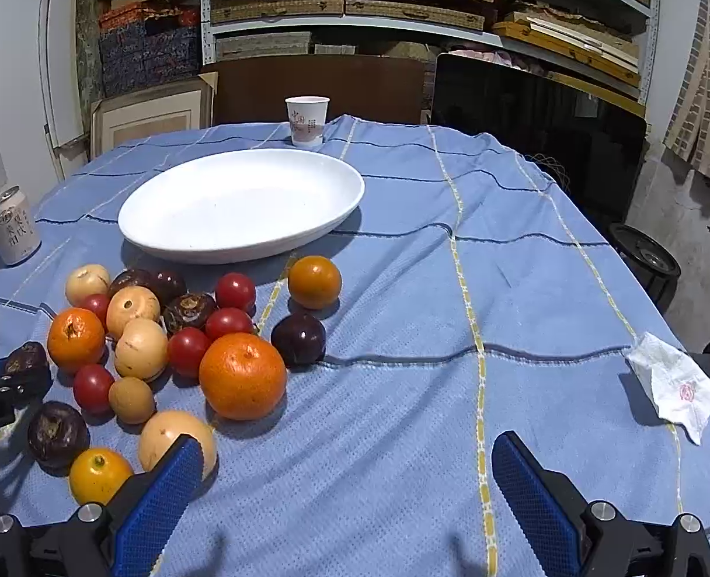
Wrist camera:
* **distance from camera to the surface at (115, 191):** 44.9 cm
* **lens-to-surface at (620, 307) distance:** 26.8 cm
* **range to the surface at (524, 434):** 17.7 cm
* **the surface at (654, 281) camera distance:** 110.7 cm
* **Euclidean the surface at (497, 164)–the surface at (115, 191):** 60.0 cm
